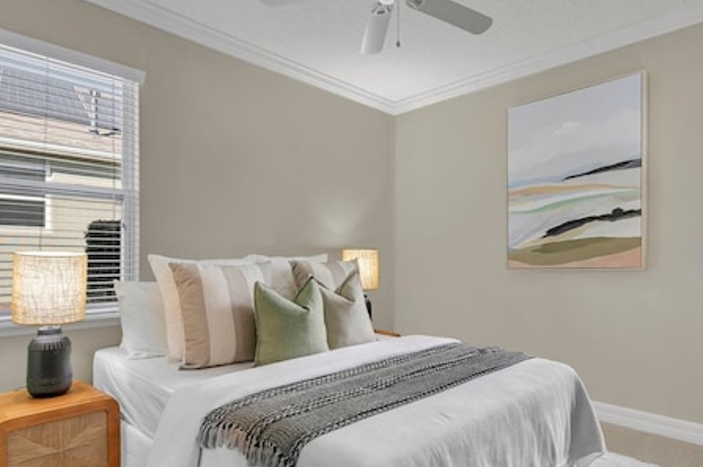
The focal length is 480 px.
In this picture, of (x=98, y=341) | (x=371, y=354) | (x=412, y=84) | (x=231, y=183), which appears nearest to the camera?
(x=371, y=354)

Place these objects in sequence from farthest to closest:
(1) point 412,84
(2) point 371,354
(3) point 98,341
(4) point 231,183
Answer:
(1) point 412,84
(4) point 231,183
(3) point 98,341
(2) point 371,354

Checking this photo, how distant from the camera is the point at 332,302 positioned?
8.90 feet

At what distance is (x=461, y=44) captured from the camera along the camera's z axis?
135 inches

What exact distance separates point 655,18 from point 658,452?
2.70 meters

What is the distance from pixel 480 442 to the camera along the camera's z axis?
161 centimetres

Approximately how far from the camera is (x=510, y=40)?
3338 millimetres

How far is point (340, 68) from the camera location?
12.9ft

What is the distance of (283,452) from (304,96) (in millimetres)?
3162

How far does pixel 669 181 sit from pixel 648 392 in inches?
54.7

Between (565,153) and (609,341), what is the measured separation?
4.58 feet

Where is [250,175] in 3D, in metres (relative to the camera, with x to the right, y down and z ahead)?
(-0.74, -0.43, 3.63)

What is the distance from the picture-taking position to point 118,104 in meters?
3.01

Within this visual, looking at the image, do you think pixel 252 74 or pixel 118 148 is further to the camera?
pixel 252 74

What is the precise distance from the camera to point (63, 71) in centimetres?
281

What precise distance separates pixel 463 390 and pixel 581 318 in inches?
75.5

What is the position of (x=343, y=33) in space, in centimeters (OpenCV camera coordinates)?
(-5, -135, 333)

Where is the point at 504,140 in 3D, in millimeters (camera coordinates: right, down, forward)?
(1253, -753, 3887)

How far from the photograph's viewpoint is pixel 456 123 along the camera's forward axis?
13.9 ft

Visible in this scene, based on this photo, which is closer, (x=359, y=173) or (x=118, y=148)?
(x=118, y=148)

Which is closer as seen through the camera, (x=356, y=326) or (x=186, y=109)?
(x=356, y=326)

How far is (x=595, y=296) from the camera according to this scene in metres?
3.30

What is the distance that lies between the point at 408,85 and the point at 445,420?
3294 mm
